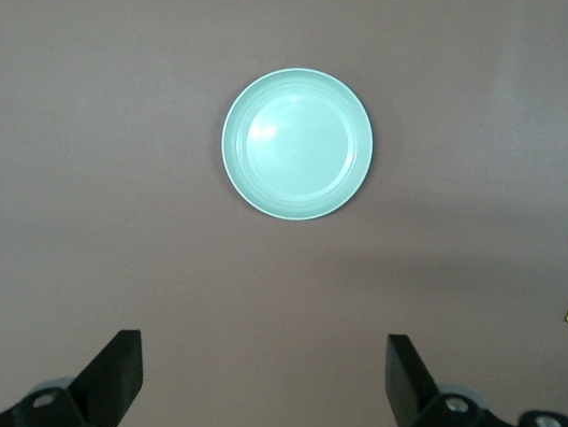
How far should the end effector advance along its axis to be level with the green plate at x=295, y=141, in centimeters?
42cm
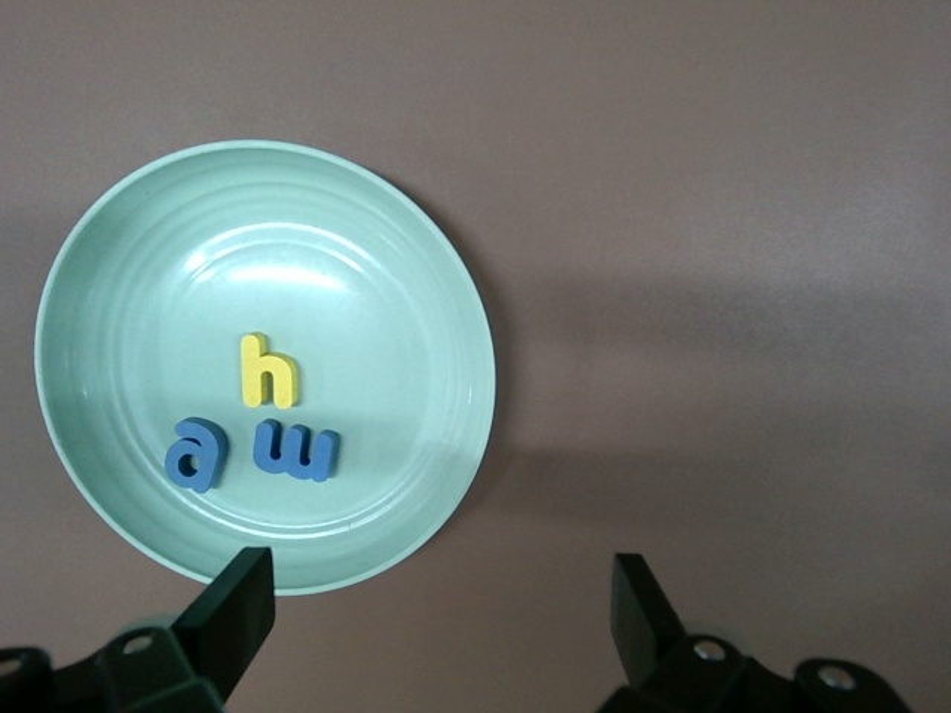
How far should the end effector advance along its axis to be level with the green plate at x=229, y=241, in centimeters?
10cm
